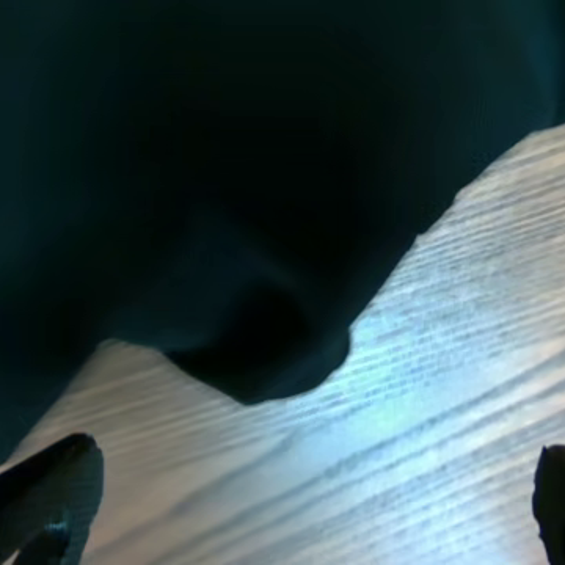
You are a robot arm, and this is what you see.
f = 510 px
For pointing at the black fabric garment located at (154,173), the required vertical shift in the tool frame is up.
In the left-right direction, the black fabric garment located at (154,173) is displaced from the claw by 43 millimeters to the left.
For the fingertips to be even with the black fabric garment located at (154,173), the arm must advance 61 millimeters.
